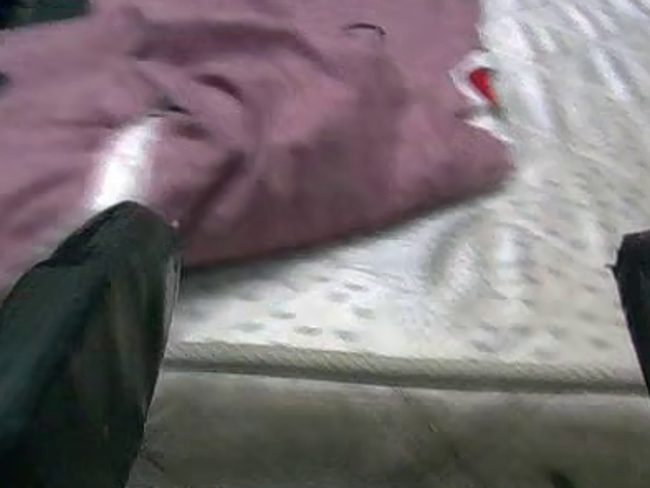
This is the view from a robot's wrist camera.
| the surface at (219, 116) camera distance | 0.331 metres |
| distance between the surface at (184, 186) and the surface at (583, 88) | 0.388 metres |
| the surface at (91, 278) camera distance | 0.075 metres |
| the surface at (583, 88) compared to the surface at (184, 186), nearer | The surface at (184, 186) |
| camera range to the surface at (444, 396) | 0.311 metres |
